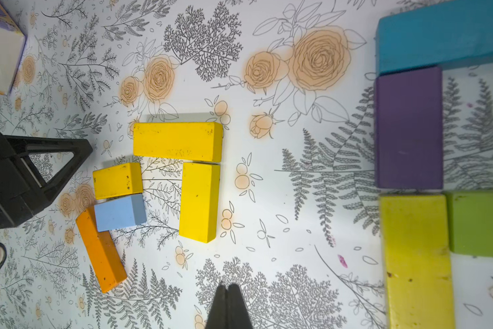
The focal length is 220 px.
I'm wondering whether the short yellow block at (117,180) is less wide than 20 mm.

no

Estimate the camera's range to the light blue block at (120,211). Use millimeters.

Roughly 229 mm.

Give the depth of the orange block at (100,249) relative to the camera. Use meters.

Maybe 0.244 m.

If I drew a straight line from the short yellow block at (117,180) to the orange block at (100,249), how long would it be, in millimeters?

78 mm

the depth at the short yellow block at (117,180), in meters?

0.229 m or so.

